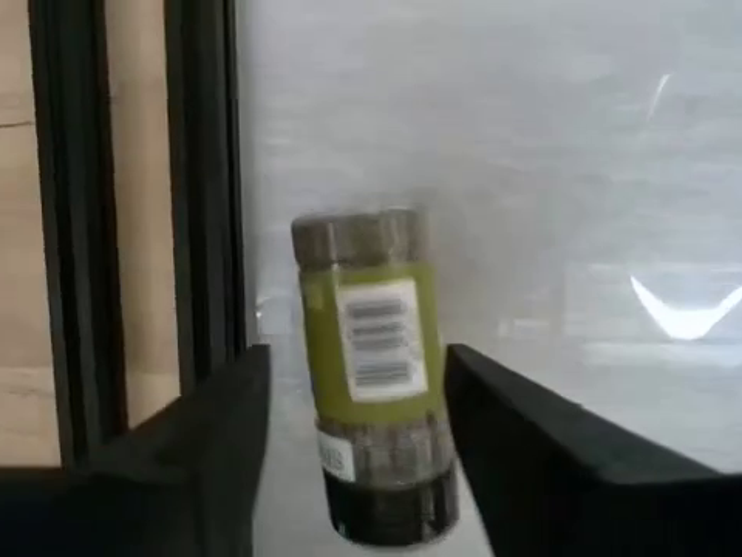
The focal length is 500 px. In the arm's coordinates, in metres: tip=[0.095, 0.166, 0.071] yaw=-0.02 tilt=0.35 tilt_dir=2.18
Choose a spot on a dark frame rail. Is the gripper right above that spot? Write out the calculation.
Dark frame rail: pixel (82, 232)
Spot straight below the gripper: (390, 319)
Error right in the image ≈ -0.115 m
Error up in the image ≈ 0.034 m
Image right, in the arm's axes = (cos(yaw), sin(yaw)) = (cos(-0.02), sin(-0.02)) = (1.000, -0.020)
Image up, in the arm's axes = (-sin(yaw), cos(yaw)) = (0.020, 1.000)
Move = error right × image right + error up × image up = -0.115 × (1.000, -0.020) + 0.034 × (0.020, 1.000) = (-0.114, 0.036) m
Goal = tip + move = (0.095, 0.166) + (-0.114, 0.036) = (-0.019, 0.202) m
Distance to move = √((-0.114)² + 0.036²) = 0.120 m
Lined up (within 0.02 m)? 0.120 ≥ 0.02, so no
